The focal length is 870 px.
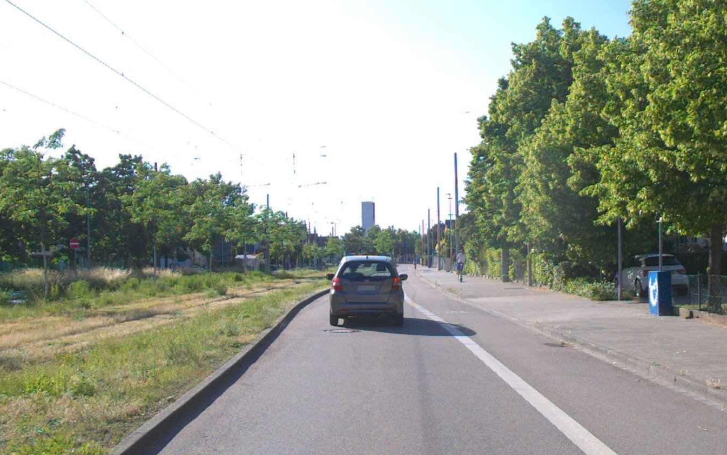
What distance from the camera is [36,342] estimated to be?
53.5 feet

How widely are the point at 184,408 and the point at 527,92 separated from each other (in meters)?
30.6

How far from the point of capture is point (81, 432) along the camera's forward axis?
6936 mm

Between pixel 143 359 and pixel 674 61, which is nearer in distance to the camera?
pixel 143 359

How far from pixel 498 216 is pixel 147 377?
3028cm

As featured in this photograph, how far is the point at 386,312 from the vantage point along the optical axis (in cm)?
1807

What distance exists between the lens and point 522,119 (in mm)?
37226

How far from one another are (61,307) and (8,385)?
62.6 feet

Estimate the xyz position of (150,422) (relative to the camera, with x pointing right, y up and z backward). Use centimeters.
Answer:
(-177, -155, -729)

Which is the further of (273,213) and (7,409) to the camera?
(273,213)

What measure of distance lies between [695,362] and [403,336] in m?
6.47

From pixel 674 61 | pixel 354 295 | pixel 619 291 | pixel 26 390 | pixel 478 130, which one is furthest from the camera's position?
pixel 478 130

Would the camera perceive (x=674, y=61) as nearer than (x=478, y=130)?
Yes

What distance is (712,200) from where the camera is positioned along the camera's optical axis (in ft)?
58.7

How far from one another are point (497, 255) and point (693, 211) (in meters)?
36.6

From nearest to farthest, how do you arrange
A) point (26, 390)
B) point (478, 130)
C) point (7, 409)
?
1. point (7, 409)
2. point (26, 390)
3. point (478, 130)

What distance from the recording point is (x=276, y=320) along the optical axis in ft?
61.5

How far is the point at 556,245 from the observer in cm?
3469

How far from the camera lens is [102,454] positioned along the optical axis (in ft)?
20.2

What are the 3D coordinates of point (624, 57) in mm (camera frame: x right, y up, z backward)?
(6548, 4073, -21755)

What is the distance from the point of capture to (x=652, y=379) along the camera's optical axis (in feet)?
36.2

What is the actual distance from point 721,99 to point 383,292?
8.08 meters

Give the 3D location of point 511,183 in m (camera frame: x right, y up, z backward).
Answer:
(6.24, 1.77, -36.71)
